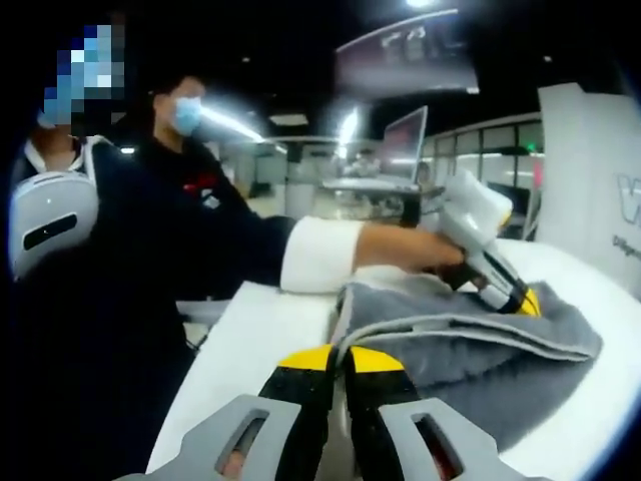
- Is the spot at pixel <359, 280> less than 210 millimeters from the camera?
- No
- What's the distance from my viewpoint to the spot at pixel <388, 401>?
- 63 millimeters
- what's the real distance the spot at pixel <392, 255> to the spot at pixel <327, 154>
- 4411 millimeters
